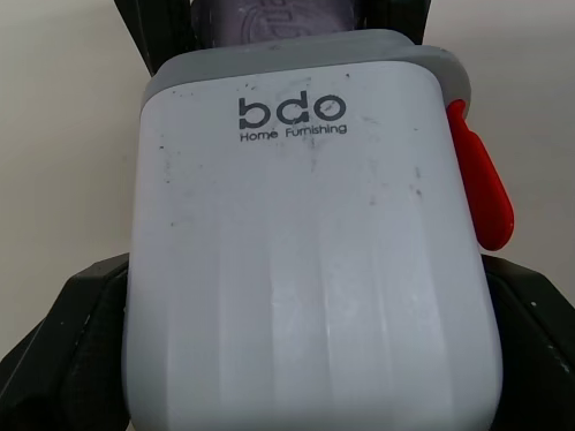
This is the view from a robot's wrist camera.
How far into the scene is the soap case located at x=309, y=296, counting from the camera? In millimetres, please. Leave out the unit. 66
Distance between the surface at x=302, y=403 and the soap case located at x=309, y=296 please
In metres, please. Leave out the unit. 0.015
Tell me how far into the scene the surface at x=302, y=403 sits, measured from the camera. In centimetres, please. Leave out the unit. 6.0
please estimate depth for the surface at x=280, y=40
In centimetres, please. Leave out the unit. 8.5
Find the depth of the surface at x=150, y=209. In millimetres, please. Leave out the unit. 74
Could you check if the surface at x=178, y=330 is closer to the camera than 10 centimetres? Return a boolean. True
